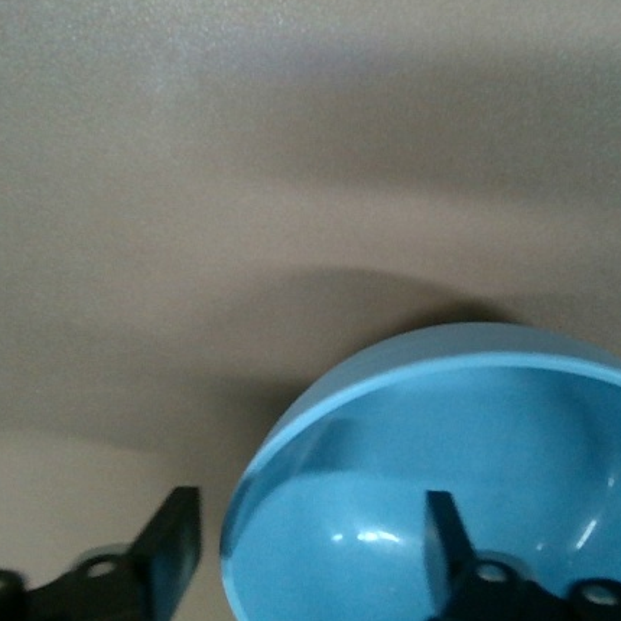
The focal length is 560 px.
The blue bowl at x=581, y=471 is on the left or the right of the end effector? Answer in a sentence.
With respect to the fingers, the blue bowl at x=581, y=471 is located on the right.

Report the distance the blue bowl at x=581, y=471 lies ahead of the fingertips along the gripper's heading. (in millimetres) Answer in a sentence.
Depth-wise, along the approach, the blue bowl at x=581, y=471 lies in front of the fingers by 17 millimetres.

